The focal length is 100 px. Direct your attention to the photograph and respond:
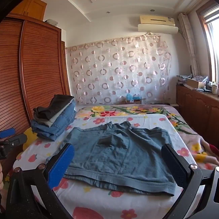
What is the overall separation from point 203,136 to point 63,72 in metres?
2.218

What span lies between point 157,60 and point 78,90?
6.154 feet

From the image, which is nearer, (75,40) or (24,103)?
(24,103)

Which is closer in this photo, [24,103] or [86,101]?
[24,103]

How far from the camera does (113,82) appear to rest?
7.575 feet

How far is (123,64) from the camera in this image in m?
2.145

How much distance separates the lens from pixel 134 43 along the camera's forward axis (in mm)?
1951

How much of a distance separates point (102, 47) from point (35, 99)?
177.3 centimetres

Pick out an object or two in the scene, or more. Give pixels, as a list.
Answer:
- wardrobe [17,67]

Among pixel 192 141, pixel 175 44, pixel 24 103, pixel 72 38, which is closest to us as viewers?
pixel 192 141

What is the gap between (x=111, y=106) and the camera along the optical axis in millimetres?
1648

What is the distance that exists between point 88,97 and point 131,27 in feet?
6.055

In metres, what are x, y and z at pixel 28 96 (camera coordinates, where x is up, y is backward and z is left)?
(0.139, -0.852, 0.764)

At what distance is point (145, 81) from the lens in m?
2.143

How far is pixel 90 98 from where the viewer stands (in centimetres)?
252.9

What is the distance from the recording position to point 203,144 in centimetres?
50.7

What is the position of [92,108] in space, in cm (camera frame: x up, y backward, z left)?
(1.2, -163.8, 24.8)

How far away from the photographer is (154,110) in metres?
1.335
